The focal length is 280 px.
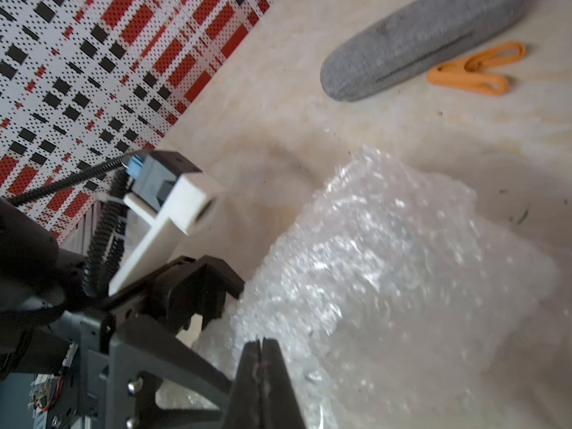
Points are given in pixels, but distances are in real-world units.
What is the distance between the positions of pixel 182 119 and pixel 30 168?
12.43 inches

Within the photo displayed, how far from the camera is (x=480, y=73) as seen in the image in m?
0.214

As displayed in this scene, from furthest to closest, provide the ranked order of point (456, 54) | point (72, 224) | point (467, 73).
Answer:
point (72, 224) → point (456, 54) → point (467, 73)

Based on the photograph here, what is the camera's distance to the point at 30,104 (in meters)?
0.440

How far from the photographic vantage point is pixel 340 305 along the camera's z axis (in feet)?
0.405

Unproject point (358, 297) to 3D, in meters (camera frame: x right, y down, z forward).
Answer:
(0.030, 0.033, 0.121)

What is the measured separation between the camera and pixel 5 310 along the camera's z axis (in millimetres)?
161

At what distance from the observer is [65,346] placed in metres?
0.350

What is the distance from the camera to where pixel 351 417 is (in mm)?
122

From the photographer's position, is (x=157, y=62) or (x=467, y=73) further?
(x=157, y=62)

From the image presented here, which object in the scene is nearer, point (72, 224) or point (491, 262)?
point (491, 262)

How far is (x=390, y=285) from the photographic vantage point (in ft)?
0.384

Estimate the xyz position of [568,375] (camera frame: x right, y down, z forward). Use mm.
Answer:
(130, 70, 144)

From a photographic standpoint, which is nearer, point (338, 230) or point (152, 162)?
point (338, 230)

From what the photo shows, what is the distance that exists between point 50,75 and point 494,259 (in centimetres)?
63.1

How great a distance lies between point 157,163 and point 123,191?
0.118 ft

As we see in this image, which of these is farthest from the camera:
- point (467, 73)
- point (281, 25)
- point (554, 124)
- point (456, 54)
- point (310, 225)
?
point (281, 25)

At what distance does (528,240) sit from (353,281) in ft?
0.391

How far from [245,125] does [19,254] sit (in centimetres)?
28.8

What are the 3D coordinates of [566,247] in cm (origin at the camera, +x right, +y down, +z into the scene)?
(14.8, 1.6, 16.3)

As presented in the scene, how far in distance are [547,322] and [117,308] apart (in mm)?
230

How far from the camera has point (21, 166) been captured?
1.577 feet

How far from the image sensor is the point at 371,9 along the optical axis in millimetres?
335
